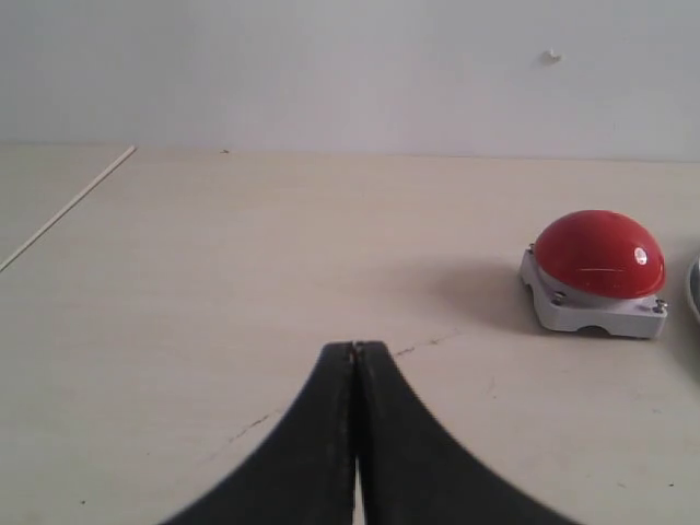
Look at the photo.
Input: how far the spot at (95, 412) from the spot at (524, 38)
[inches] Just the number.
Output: 21.5
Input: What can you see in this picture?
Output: A big red button on a pale base sits toward the right of a mostly empty light-coloured surface, with my black gripper in the foreground and a pale wall behind.
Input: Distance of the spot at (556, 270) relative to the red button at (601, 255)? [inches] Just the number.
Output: 1.2
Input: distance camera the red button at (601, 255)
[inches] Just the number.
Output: 15.1
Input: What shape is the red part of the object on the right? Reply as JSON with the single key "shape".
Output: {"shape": "dome"}
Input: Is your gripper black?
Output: Yes, my gripper is black.
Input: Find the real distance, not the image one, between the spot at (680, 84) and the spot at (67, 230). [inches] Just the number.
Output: 26.7
